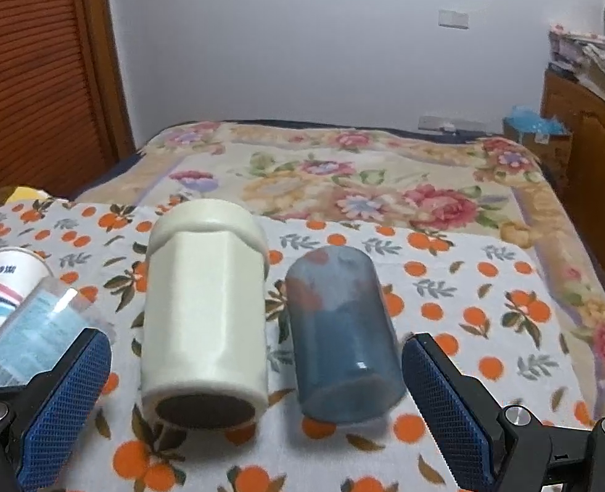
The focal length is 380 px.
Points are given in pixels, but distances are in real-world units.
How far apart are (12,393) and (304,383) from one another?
5.72 inches

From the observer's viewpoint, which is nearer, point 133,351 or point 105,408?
point 105,408

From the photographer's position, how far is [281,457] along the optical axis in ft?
0.647

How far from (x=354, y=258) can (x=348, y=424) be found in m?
0.105

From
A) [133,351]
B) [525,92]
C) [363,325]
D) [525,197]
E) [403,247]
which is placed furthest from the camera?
[525,92]

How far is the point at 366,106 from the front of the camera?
200.8 cm

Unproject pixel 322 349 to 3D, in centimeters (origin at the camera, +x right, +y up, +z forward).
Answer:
(1.2, -5.5, 19.8)

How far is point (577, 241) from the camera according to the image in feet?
2.533

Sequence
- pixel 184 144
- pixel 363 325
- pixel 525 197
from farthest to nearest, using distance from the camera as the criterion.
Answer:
pixel 184 144 > pixel 525 197 > pixel 363 325

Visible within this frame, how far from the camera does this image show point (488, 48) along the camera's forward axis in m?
1.687

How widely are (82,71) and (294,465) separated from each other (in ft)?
4.322

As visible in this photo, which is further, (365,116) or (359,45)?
(365,116)

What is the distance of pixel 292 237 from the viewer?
370 millimetres

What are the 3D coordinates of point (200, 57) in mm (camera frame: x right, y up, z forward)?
(-565, 1082, 1935)

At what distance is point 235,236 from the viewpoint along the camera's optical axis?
0.239 m

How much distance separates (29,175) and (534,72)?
240.5cm

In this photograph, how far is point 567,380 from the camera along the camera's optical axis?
0.728 feet

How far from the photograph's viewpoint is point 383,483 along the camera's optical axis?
0.598 ft

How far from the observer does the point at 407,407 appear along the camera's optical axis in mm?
223

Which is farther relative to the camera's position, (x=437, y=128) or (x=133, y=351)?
(x=437, y=128)

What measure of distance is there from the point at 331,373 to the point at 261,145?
3.672 ft

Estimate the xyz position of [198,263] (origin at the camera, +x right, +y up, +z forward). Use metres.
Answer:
(-0.060, -0.011, 0.216)

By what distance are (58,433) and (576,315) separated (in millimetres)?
802
